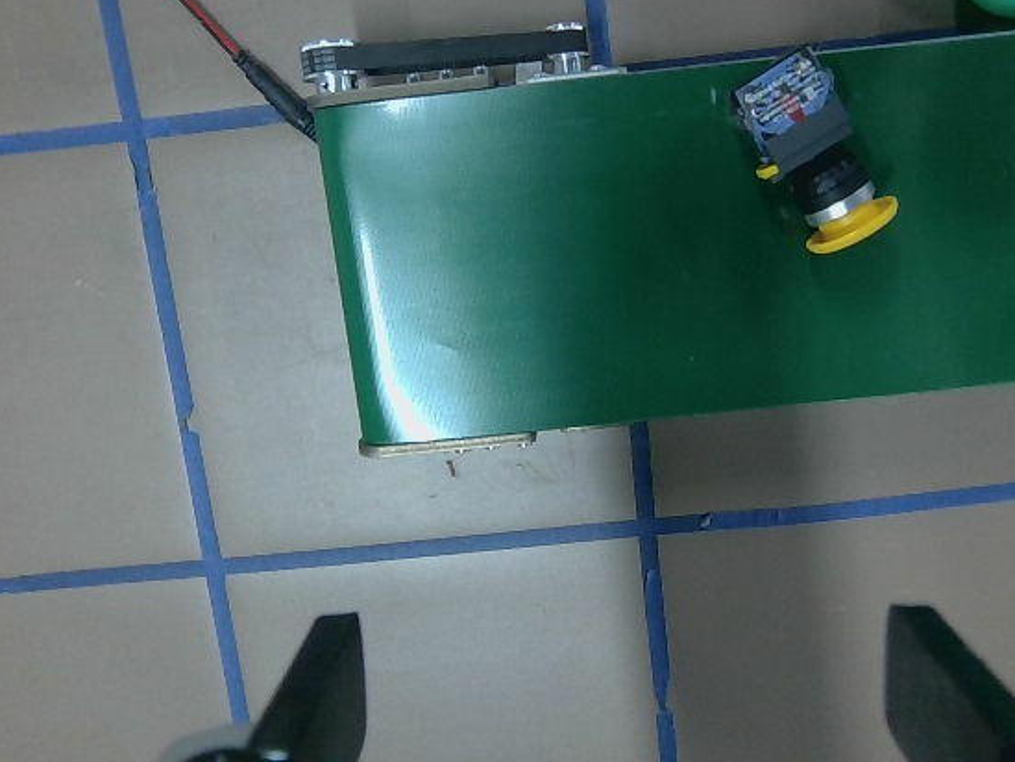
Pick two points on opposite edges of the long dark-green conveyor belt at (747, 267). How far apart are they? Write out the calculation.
Actual span ≈ 14.6 cm
Edges: (726, 66), (762, 406)
Span in pixels = √((762 - 726)² + (406 - 66)²) = 342 px
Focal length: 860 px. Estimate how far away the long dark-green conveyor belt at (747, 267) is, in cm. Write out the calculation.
Distance from the camera = focal length × actual span / span in pixels = 860 × 14.6 / 342 = 36.7 cm
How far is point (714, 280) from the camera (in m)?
0.369
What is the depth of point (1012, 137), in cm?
35.9
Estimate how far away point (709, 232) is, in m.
0.366
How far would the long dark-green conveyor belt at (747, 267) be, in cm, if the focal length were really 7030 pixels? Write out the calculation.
Distance from the camera = focal length × actual span / span in pixels = 7030 × 14.6 / 342 = 300.1 cm
